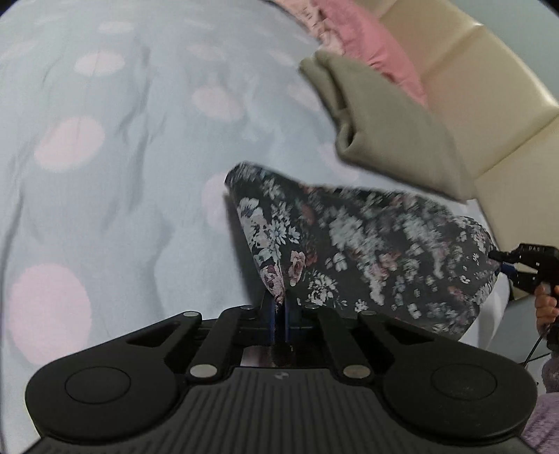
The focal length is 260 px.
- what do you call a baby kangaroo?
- a joey
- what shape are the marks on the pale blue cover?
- they're round dots.
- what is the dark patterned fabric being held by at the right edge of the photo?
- another black robot gripper
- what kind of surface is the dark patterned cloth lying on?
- it's lying on a pale bed cover with light pinkish dots.
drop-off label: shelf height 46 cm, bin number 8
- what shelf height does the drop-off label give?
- the label gives a shelf height of 46 cm.
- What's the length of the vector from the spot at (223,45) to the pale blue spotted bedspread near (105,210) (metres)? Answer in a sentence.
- They're about 0.271 m apart.
